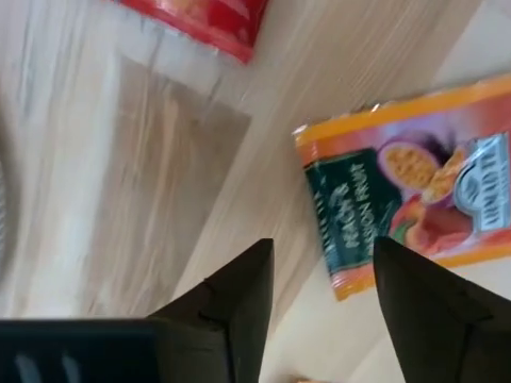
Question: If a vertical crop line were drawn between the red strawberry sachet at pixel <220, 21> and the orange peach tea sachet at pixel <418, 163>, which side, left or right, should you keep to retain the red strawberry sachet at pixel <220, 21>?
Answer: left

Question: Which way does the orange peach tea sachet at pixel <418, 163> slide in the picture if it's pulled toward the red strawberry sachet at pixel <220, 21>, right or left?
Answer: left

